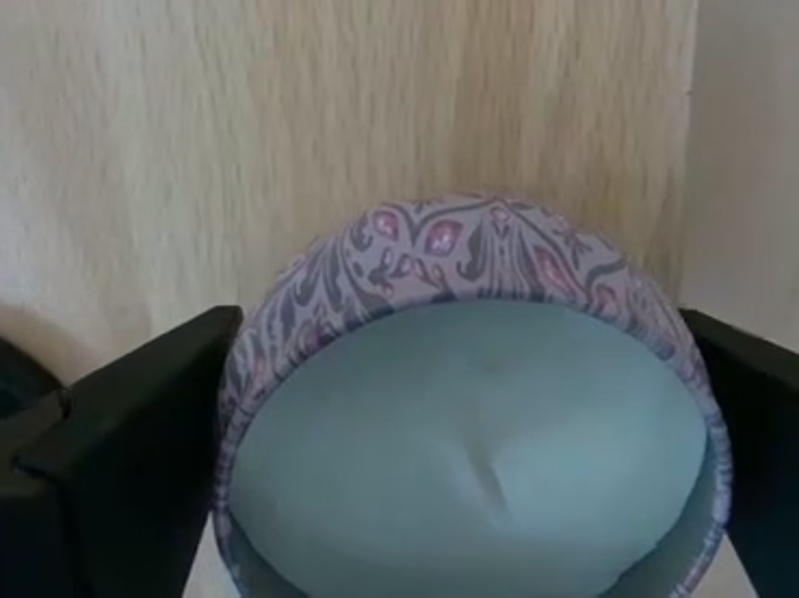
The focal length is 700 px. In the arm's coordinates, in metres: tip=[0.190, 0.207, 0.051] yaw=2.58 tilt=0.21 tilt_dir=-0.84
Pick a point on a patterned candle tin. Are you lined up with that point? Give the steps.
Patterned candle tin: pixel (466, 401)
Where the gripper would land: (457, 335)
Gap right in the picture ≈ 0.004 m
Gap up in the picture ≈ 0.006 m, ignoring height (the point only appears below the landing spot because of the viewpoint)
Picture right, in the arm's axes = (cos(yaw), sin(yaw)) = (cos(2.58), sin(2.58)) = (-0.846, 0.533)
Picture up, in the arm's axes = (-sin(yaw), cos(yaw)) = (-0.533, -0.846)
Move = gap right * picture right + gap up * picture up = 0.004 * (-0.846, 0.533) + 0.006 * (-0.533, -0.846) = (-0.007, -0.003) m
Target = tip + move = (0.190, 0.207) + (-0.007, -0.003) = (0.183, 0.204) m
Length of the move = sqrt((-0.007)^2 + (-0.003)^2) = 0.008 m
Lined up (within 0.02 m)? 0.008 < 0.02, so yes
